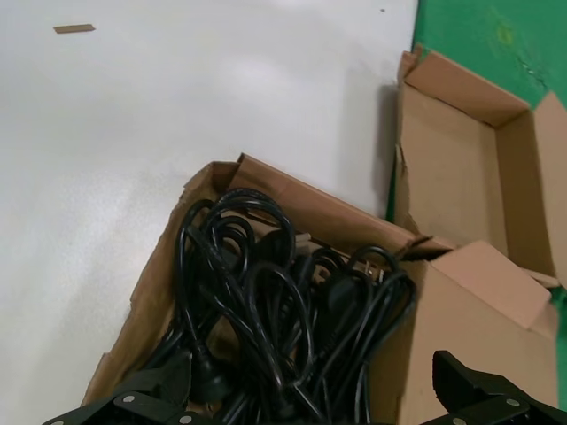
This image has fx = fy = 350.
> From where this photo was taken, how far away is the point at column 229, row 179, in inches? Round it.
That's 11 inches.
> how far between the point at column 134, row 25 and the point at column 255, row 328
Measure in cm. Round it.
The distance is about 33 centimeters.
